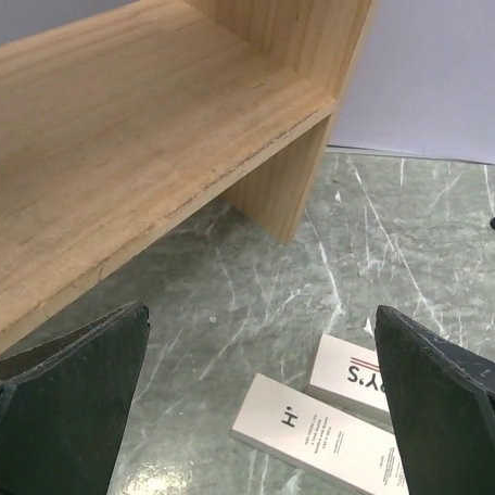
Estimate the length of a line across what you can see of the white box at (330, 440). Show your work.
Actual size: about 5.8 cm
Opposite edges: (316, 474), (343, 412)
Size in the image = sqrt((343 - 316)^2 + (474 - 412)^2) = 68 px
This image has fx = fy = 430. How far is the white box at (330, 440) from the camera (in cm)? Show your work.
Distance = focal length * actual size / size in the image = 430 * 5.8 / 68 = 36.7 cm
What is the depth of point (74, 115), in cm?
28.6
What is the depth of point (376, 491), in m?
0.363
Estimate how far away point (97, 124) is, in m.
0.285
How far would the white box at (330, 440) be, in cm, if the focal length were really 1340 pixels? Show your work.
Distance = focal length * actual size / size in the image = 1340 * 5.8 / 68 = 114.3 cm
